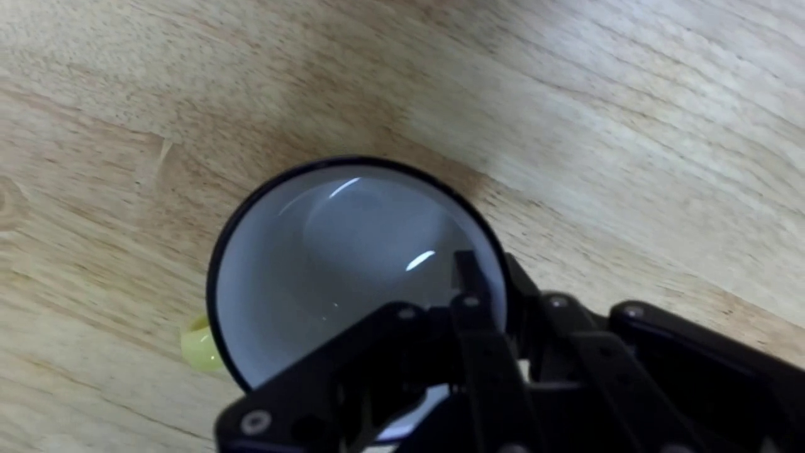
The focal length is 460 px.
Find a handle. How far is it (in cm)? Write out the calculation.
Pixel: (201, 348)
Edges: (190, 324), (207, 371)
Apparent span = √((207 - 190)² + (371 - 324)²) = 50 px
Physical span ≈ 2.7 cm
Distance from the camera = focal length × physical span / apparent span = 460 × 2.7 / 50 = 24.8 cm
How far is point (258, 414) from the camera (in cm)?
8.5
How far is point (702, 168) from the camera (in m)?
0.23
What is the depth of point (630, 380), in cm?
8.9
